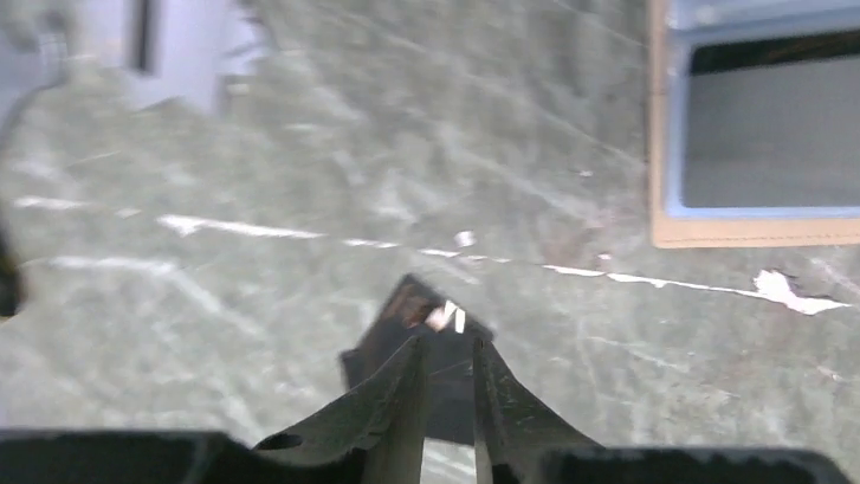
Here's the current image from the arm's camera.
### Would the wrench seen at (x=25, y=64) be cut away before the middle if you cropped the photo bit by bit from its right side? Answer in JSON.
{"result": "no"}

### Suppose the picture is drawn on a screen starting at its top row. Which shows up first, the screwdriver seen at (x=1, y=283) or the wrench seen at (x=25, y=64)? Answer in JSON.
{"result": "the wrench"}

